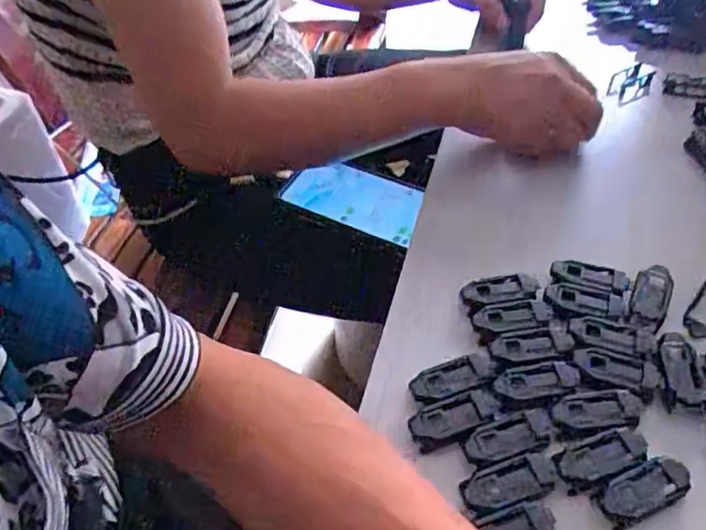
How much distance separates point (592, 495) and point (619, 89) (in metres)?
0.394

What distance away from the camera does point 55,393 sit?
23.5 cm

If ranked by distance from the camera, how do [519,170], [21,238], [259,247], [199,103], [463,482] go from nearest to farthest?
1. [21,238]
2. [463,482]
3. [519,170]
4. [199,103]
5. [259,247]

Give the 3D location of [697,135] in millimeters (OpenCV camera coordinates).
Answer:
(290, -109, 500)

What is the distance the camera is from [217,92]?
1.828 feet

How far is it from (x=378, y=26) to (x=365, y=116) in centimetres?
71.1

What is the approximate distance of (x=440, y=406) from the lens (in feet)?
1.112

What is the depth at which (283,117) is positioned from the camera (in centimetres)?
55.0

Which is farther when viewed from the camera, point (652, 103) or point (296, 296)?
point (296, 296)

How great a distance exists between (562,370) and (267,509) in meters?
0.187

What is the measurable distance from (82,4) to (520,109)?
14.91 inches

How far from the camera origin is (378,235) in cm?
56.8

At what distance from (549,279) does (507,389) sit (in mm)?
91

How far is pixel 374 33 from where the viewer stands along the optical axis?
1.176 metres

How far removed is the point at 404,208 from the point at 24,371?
0.402m

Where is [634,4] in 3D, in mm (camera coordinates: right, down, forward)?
(293, -270, 619)

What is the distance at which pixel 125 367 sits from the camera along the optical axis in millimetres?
244

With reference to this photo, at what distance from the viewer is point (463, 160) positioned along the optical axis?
49.5 cm

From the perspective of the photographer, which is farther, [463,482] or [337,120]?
[337,120]

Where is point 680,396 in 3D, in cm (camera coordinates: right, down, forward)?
(18.5, 7.4, 33.6)

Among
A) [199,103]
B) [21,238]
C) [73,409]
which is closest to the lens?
[21,238]

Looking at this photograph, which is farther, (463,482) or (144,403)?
(463,482)

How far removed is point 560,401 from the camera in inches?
13.27
